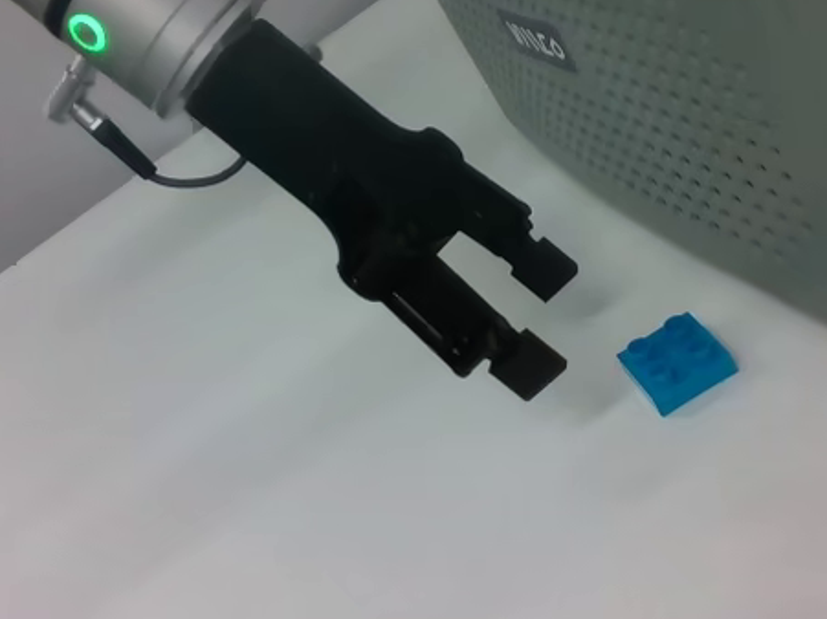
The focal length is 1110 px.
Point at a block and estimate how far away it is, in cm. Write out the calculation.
Pixel: (679, 361)
Opposite edges: (640, 385), (715, 337)
Size in pixels = √((715 − 640)² + (385 − 337)²) = 89 px
Real size ≈ 3.1 cm
Distance from the camera = focal length × real size ÷ size in pixels = 1110 × 3.1 ÷ 89 = 38.7 cm
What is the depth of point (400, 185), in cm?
36.0
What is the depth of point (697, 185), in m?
0.374
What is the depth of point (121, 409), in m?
0.586
